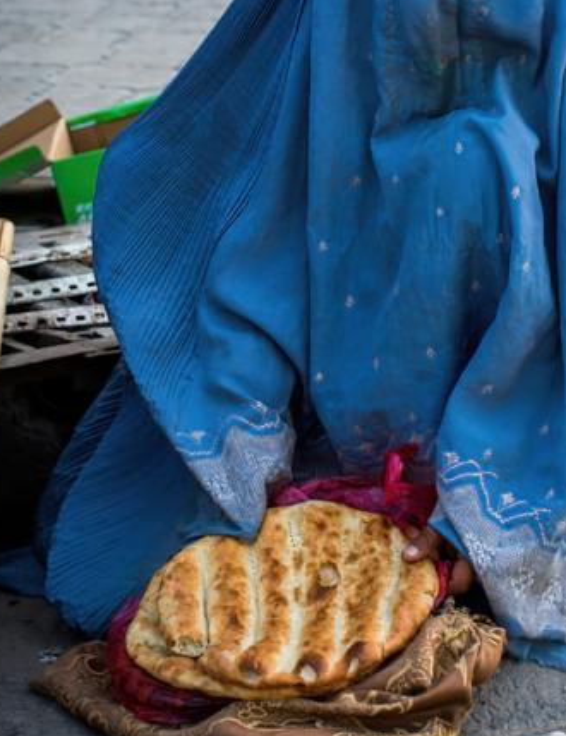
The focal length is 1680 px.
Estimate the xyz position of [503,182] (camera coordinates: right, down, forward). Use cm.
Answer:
(36, -30, 271)

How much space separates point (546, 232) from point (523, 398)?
0.28m

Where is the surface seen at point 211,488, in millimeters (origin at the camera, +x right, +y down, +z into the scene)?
(-117, 197, 2796)

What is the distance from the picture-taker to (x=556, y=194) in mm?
2750

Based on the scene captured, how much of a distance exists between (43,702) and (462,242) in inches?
41.2

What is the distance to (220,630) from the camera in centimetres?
265

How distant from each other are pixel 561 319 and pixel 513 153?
287mm

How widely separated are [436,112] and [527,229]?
0.29 m

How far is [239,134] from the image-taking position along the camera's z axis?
9.85ft

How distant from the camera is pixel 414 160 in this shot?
2.76 meters

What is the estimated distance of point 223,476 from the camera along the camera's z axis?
280 cm

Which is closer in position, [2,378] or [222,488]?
[222,488]

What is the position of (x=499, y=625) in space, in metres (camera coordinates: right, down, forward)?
(0.36, 0.43, 2.81)

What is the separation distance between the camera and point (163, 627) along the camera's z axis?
8.82ft

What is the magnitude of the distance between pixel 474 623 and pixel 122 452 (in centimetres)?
77

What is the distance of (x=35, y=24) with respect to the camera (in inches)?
284

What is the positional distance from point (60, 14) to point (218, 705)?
17.3 ft

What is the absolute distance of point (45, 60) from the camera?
6557 mm

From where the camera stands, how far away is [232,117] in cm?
301

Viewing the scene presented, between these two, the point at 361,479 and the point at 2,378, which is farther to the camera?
the point at 2,378
